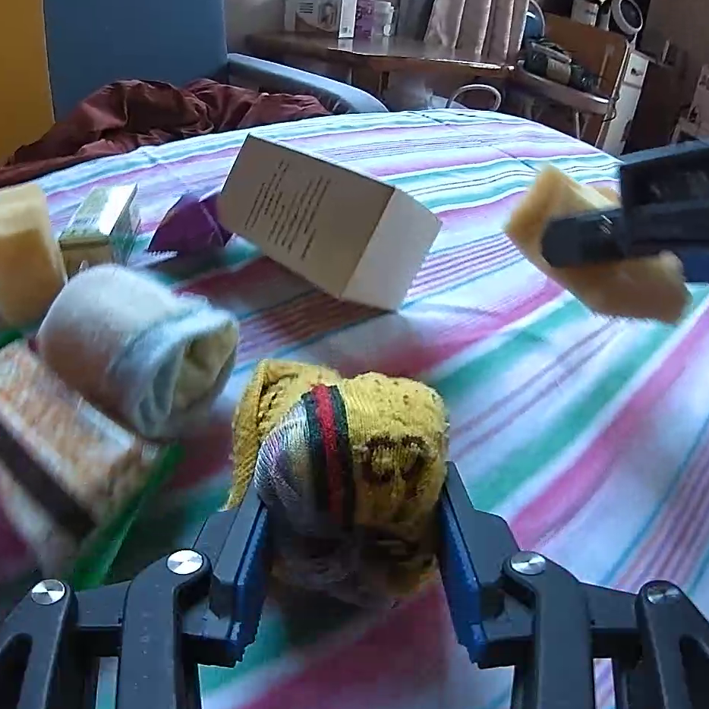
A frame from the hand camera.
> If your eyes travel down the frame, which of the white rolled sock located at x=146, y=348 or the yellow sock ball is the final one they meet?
The yellow sock ball.
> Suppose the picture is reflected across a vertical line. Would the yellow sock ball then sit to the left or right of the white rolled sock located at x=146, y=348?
Left.
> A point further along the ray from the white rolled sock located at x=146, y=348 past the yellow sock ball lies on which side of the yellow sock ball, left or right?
Right.
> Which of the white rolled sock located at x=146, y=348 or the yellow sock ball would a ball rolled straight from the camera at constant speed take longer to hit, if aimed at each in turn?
The white rolled sock.
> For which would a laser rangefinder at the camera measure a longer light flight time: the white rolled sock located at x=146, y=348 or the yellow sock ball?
The white rolled sock.
